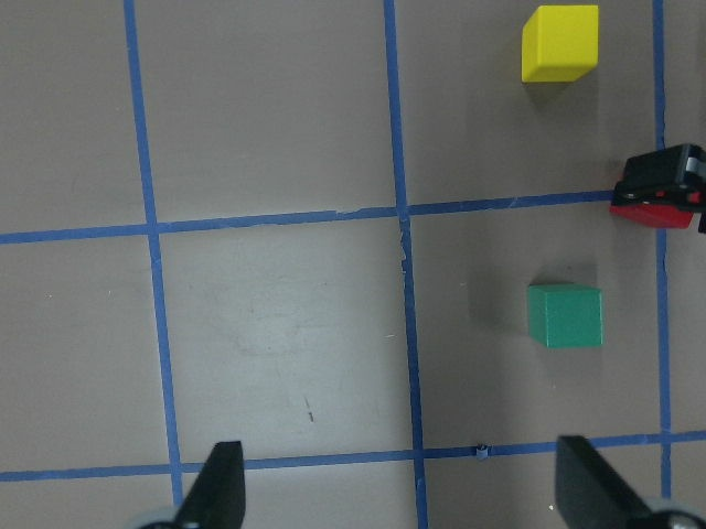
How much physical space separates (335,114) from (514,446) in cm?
36.2

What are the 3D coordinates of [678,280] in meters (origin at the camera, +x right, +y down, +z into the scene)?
(0.305, 0.013, 0.481)

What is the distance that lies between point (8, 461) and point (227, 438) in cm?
22.4

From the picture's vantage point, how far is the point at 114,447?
0.506 metres

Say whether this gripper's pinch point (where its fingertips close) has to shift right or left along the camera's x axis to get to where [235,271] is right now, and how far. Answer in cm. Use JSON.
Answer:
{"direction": "left", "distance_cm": 12.8}

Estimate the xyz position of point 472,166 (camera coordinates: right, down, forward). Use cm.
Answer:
(10.9, -9.3, 47.6)

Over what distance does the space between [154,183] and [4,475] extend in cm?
33.2

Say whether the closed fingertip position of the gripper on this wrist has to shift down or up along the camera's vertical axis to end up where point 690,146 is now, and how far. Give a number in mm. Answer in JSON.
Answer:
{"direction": "up", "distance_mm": 138}

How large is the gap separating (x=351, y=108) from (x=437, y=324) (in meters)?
0.219

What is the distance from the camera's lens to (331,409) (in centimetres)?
49.9

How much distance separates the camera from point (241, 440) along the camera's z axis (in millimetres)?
505

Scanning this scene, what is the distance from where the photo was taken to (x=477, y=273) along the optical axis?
48.5cm

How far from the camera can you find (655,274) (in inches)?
18.95

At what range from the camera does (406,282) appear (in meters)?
0.487

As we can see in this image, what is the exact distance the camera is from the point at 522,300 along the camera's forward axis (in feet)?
1.595

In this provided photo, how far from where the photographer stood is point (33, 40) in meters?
0.474

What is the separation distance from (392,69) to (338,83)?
0.168ft

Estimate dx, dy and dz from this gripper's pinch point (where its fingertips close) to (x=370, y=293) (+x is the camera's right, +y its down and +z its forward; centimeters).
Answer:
(0.1, -3.2, 32.8)

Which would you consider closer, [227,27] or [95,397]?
[227,27]

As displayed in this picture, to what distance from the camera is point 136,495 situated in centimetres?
51.0

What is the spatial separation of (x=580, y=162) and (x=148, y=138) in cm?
40.4

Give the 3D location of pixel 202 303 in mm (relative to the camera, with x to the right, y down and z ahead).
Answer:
(-148, 36, 493)

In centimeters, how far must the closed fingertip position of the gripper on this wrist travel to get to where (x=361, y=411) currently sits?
34.8
